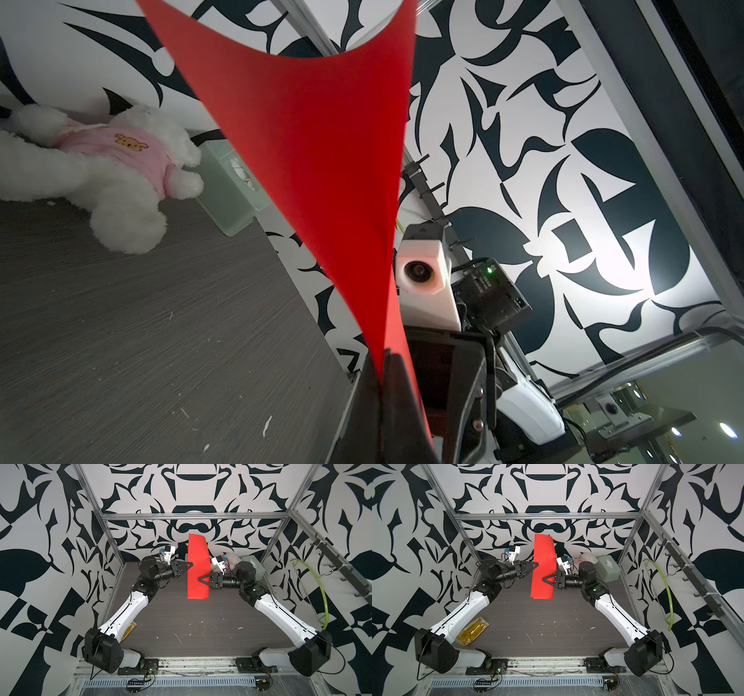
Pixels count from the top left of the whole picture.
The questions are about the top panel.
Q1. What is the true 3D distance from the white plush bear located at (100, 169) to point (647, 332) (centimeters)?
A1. Around 117.3 centimeters.

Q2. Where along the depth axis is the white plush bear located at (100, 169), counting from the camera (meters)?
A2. It's about 0.366 meters away.

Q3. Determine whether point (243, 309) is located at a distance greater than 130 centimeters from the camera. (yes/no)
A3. no

